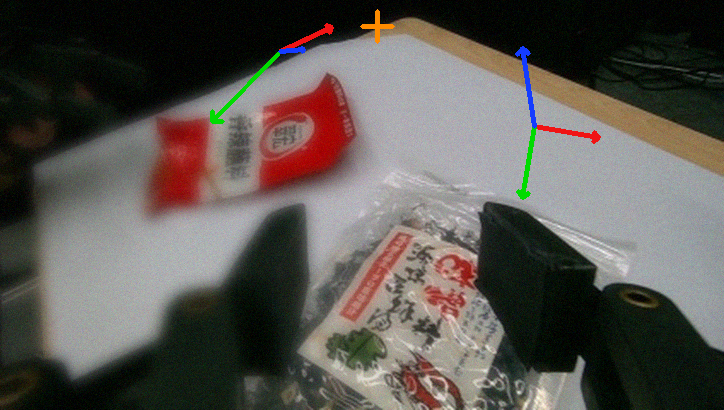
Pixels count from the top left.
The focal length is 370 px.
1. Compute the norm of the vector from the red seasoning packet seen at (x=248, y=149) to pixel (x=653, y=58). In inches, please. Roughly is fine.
about 77 in
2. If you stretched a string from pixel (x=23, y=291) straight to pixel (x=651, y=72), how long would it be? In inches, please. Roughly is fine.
about 97 in
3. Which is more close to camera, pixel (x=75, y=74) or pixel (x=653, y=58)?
pixel (x=75, y=74)
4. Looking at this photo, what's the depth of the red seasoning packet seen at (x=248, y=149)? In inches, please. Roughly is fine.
about 16 in
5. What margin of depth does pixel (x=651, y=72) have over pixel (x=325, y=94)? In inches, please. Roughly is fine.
about 44 in
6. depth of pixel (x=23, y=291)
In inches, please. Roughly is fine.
about 46 in
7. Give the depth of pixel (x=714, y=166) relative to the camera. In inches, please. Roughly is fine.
about 13 in
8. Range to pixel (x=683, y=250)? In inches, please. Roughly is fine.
about 11 in
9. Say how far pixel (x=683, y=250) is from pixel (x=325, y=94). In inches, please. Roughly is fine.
about 14 in
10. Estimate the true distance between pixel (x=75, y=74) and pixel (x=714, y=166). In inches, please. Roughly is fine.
about 23 in
